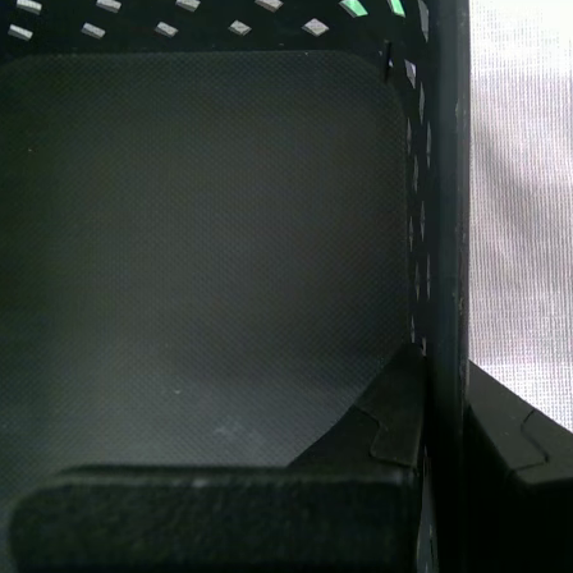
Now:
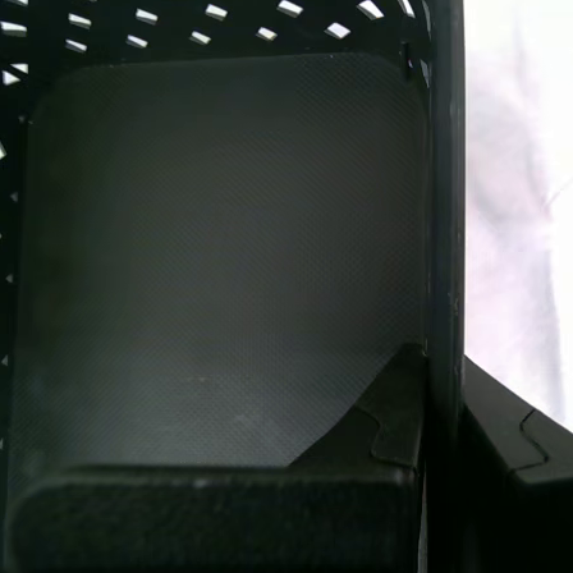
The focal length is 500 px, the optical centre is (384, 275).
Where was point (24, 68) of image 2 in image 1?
out of view
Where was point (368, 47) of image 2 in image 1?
moved
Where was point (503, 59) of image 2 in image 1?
out of view
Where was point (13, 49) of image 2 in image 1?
out of view
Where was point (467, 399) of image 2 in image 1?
on the gripper
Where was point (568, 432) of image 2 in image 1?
on the gripper
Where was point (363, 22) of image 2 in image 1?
moved
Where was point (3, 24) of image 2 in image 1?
out of view
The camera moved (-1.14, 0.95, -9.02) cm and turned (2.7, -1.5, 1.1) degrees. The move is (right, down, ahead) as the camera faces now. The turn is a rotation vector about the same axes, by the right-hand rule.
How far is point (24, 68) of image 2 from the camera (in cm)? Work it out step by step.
Same point in image 1: out of view, so can't triangulate
Depth ≈ 18.4 cm
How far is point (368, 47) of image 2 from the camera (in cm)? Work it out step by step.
Same point in image 1: it moved, so can't triangulate
Depth ≈ 17.1 cm
